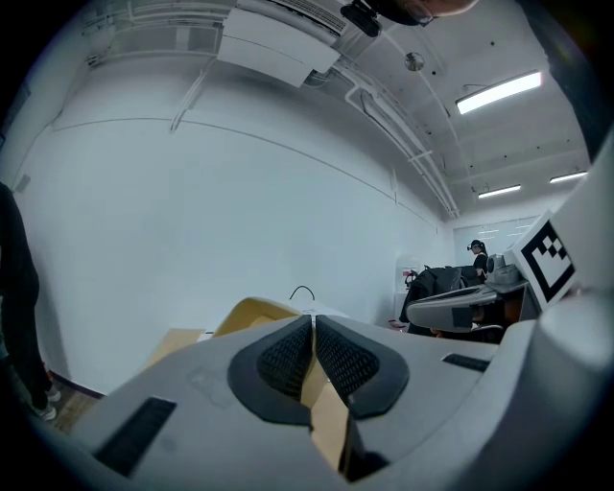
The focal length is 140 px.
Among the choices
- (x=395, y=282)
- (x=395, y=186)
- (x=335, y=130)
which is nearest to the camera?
(x=335, y=130)

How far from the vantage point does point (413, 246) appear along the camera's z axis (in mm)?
2085

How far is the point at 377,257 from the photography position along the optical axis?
4.967 feet

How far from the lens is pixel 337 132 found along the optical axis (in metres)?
1.376

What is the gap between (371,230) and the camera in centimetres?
149.4

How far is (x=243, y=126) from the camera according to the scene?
2.816 ft

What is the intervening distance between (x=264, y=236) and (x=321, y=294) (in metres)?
0.626

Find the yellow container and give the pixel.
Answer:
(254, 312)

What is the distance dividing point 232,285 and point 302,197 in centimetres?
78.9

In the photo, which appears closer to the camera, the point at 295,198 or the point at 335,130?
the point at 295,198

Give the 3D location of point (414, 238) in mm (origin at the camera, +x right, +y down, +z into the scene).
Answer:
(1836, -113, 2165)

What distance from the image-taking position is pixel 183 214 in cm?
66.2

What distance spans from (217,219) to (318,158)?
994 millimetres

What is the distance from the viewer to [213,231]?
0.750 m

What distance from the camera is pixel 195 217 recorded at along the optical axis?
697mm

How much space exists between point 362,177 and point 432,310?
5.549 ft

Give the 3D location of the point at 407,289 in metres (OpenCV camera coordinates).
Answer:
(1.194, 0.535, 1.510)

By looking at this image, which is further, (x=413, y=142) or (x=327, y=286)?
(x=413, y=142)
